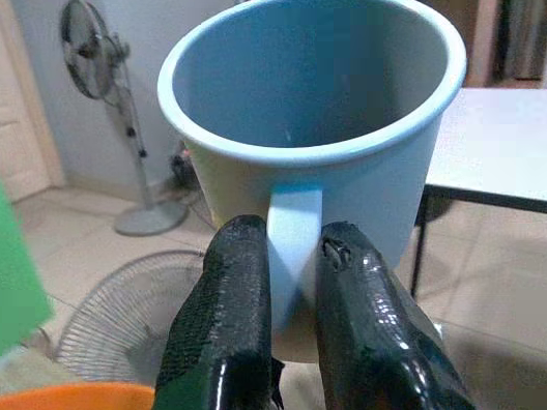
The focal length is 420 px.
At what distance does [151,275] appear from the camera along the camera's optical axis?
2.578 ft

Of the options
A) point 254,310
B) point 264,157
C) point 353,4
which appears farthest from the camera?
point 353,4

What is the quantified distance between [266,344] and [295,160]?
0.039m

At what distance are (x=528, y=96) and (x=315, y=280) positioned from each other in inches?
40.21

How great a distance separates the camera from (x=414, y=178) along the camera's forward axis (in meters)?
0.107

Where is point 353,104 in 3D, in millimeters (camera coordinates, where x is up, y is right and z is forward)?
(36, 28, 151)

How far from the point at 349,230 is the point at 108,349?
0.745 meters

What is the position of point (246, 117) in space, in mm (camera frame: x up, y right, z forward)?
(31, -10, 151)

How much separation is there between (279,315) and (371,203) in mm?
35

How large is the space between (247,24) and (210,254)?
0.270ft

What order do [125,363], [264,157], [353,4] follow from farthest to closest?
[125,363], [353,4], [264,157]

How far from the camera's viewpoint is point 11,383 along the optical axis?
0.334 meters

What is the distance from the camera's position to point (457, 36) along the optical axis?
10.3 centimetres

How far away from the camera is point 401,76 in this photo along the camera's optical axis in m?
0.127

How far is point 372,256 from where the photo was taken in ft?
0.247

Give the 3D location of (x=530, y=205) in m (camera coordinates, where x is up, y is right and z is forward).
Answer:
(-0.001, 0.311, 0.523)

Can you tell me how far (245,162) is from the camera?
8.9 cm

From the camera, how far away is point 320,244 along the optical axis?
0.085 meters

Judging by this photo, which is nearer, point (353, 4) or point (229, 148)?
point (229, 148)

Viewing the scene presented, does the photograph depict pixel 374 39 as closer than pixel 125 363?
Yes

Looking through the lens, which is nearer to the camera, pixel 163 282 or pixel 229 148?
pixel 229 148

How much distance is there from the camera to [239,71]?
0.456 ft

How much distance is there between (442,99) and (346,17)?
0.052 m
